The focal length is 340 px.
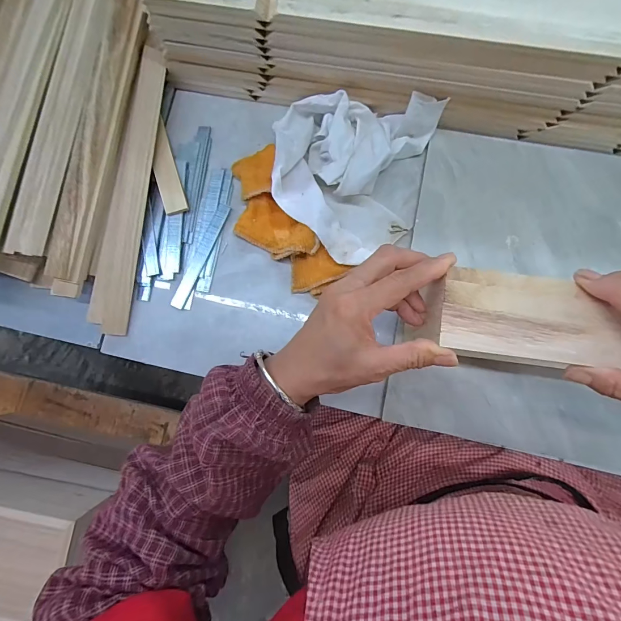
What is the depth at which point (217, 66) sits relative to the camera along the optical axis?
33.0 cm

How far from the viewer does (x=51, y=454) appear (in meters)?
0.466

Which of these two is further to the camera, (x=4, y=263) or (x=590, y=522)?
(x=4, y=263)

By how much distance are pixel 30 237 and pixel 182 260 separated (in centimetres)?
12.4

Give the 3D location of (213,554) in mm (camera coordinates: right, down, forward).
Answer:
(-68, 171, 240)

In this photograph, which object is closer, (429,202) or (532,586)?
(532,586)

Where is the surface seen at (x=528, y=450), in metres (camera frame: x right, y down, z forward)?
(0.205, 0.131, 0.322)

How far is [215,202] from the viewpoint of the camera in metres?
0.356

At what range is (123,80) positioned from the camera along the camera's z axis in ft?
1.045

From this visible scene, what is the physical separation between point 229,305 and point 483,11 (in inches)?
12.55

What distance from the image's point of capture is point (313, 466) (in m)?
0.400

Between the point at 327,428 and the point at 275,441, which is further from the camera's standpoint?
the point at 327,428

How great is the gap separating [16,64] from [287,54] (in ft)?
0.793

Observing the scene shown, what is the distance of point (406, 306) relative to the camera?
270 mm

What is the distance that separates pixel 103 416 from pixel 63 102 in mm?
469

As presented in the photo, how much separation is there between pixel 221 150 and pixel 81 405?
19.00 inches

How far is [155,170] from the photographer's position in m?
0.345

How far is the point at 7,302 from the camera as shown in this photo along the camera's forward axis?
1.164 feet

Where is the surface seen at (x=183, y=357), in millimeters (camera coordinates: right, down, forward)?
(-126, 46, 340)

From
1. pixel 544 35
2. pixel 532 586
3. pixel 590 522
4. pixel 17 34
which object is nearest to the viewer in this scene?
pixel 532 586

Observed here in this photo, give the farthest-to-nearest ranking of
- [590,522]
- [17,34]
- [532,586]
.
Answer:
[17,34], [590,522], [532,586]

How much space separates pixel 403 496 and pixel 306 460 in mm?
118

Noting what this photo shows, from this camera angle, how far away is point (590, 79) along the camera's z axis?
10.96 inches
